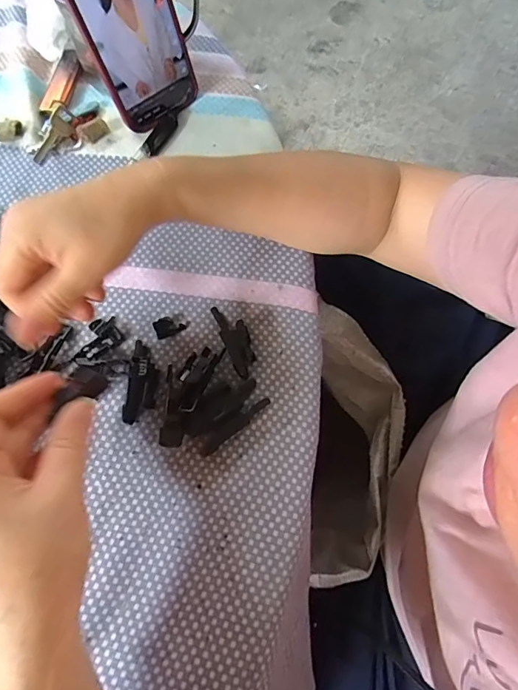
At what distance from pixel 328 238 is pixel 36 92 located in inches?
12.31

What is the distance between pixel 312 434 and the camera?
30.1 centimetres

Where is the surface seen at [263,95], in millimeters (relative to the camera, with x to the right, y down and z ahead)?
(16, -854, 1403)

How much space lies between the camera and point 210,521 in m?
0.29

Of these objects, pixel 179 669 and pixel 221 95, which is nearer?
pixel 179 669

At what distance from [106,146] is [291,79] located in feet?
4.50

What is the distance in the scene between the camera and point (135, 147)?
0.37m

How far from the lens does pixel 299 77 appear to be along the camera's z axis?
1471 millimetres

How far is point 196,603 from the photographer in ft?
0.90

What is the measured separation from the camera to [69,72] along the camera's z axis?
39.0 centimetres

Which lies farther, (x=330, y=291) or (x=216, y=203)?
(x=330, y=291)

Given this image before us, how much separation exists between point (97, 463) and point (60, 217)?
15.9 cm

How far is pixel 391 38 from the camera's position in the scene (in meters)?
1.52

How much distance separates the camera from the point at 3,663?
179 millimetres

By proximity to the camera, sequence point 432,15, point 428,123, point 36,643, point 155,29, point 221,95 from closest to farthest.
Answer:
point 36,643, point 155,29, point 221,95, point 428,123, point 432,15

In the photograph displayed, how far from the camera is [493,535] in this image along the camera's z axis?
30.1cm

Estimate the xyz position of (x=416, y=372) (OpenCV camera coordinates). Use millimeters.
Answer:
(184, 29, 513)

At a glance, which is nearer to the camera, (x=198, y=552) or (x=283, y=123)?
(x=198, y=552)

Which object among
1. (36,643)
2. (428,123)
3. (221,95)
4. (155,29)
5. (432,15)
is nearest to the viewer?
(36,643)

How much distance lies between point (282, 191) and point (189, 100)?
17.4 cm

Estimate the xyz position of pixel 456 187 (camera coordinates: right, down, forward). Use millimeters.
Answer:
(140, -113, 299)

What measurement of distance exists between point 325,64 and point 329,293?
135.6 cm

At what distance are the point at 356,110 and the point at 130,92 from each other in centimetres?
130.1
